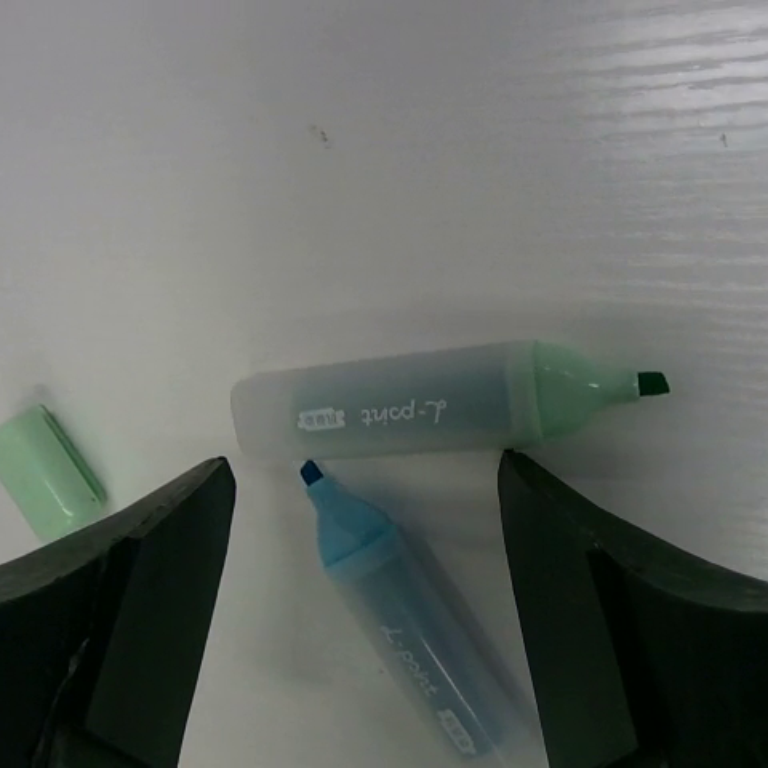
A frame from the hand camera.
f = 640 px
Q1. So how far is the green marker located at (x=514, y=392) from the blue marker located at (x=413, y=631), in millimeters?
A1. Around 67 mm.

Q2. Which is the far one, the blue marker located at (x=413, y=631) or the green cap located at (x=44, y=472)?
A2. The green cap.

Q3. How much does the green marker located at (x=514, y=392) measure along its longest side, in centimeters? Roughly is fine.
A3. Around 11 cm.

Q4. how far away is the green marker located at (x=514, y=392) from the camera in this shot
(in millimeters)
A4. Around 139 mm.

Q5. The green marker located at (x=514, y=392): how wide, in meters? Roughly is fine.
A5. Around 0.02 m.

